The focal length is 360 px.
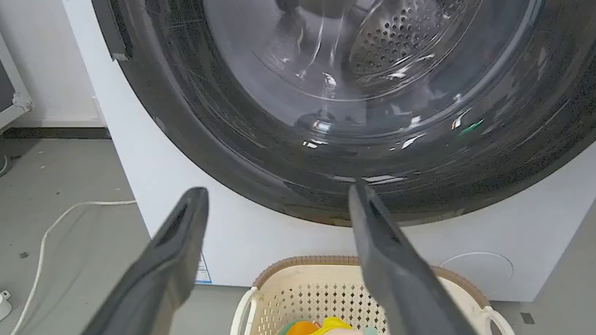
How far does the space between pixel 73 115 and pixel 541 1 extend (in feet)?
4.029

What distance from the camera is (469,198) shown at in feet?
1.266

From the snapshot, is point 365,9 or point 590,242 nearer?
point 365,9

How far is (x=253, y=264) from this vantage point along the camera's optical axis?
56.0 cm

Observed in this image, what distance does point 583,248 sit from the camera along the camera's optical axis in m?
0.679

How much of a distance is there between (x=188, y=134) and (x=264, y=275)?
0.208m

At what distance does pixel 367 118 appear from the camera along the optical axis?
0.413m

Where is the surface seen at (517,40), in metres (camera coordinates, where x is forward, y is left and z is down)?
(0.339, -0.207, -0.121)

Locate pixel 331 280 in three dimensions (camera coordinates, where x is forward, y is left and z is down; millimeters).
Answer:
(506, -46, 163)

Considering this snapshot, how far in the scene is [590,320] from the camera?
0.559 metres

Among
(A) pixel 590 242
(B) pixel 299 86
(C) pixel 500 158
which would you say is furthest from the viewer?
(A) pixel 590 242

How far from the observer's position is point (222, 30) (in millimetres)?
371

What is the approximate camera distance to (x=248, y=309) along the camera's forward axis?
445 millimetres

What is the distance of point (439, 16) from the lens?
0.360 m

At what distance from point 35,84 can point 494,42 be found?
122.6 cm

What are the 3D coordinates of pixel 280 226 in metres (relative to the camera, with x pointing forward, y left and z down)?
(0.504, 0.028, 0.085)

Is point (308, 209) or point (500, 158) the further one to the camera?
point (308, 209)

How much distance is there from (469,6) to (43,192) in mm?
1052

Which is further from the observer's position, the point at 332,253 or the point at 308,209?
the point at 332,253

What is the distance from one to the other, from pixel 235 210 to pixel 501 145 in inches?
13.07

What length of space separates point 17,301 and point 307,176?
0.643 m

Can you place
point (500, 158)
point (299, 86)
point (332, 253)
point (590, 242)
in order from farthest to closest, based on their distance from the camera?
point (590, 242) → point (332, 253) → point (299, 86) → point (500, 158)

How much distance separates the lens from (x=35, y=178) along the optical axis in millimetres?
977
